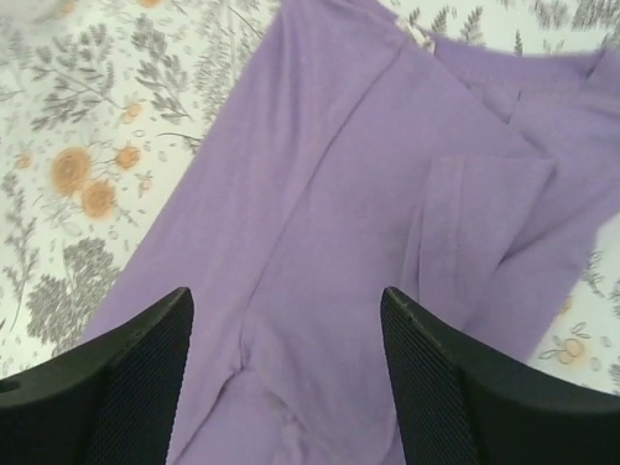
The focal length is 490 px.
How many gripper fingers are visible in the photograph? Two gripper fingers are visible.
If you stretched a string from the point at pixel (352, 181) straight to point (426, 405), how long would it be (meters)? 0.209 m
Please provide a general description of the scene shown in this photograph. A piece of purple fabric, wrinkled and partly folded, is spread across a white surface decorated with a floral pattern. Two dark gripper fingers extend into the view from the lower left and lower right corners.
Please tell me whether point (45, 93) or point (218, 97) is farther from the camera. point (45, 93)
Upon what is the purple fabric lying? The purple fabric is lying on a white surface with a floral pattern.
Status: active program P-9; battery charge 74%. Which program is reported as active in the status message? The active program is P-9.
